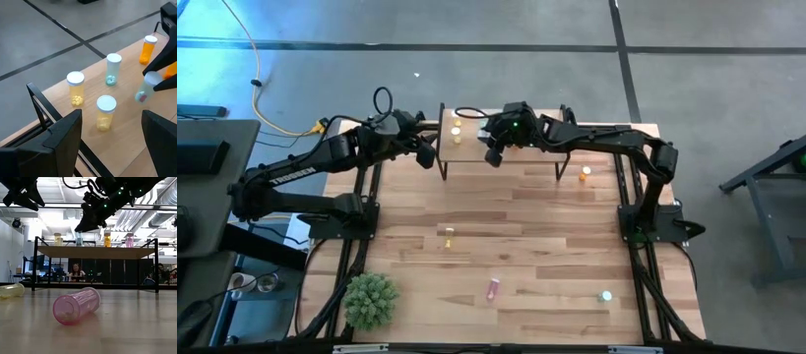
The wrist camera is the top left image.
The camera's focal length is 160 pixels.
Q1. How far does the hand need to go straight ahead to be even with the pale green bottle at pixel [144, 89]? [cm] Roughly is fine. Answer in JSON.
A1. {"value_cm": 15}

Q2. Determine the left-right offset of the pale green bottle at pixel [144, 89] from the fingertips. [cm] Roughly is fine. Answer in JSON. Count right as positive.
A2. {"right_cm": 6}

